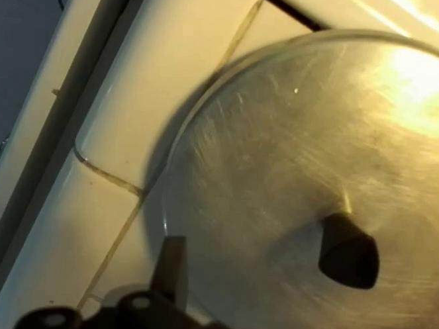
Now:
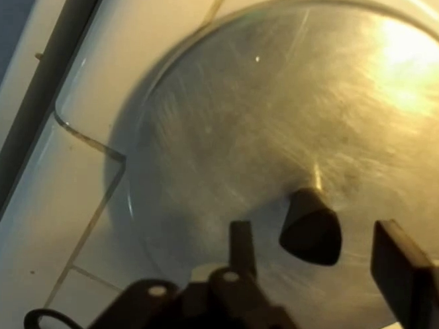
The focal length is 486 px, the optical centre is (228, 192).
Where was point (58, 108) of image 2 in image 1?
[78, 143]
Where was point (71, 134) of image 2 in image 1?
[90, 170]
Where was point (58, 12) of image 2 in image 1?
[75, 50]
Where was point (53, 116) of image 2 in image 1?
[73, 152]
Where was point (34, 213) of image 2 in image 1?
[54, 244]
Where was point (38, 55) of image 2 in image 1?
[55, 91]
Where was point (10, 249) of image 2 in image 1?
[30, 279]
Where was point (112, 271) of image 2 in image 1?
hidden
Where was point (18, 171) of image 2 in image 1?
[34, 200]
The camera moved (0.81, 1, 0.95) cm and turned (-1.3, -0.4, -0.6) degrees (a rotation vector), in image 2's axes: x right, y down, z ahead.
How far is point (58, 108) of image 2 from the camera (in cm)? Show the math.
Match in image 1: (78, 143)
Lens distortion: small
Without the rotation = (78, 143) rotated by (1.3, 0.4, 0.6) degrees = (82, 130)
Disparity in x = 82 − 58 = 24 px
Pixels from centre = 82 − 228 = -146 px
Depth = (focal length × move right − pixels from centre × move ahead) ÷ disparity = (486 × 0.81 − (-146) × 0.95) ÷ 24 = (393.66 − (-138.7)) ÷ 24 = 532.36 ÷ 24 = 22.2 cm
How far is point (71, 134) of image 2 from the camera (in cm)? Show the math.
Match in image 1: (90, 170)
Lens distortion: small
Without the rotation = (90, 170) rotated by (1.3, 0.4, 0.6) degrees = (94, 158)
Disparity in y = 158 − 134 = 24 px
Pixels from centre = 158 − 192 = -34 px
Depth = (focal length × move down − pixels from centre × move ahead) ÷ disparity = (486 × 1 − (-34) × 0.95) ÷ 24 = (486 − (-32.3)) ÷ 24 = 518.3 ÷ 24 = 21.6 cm
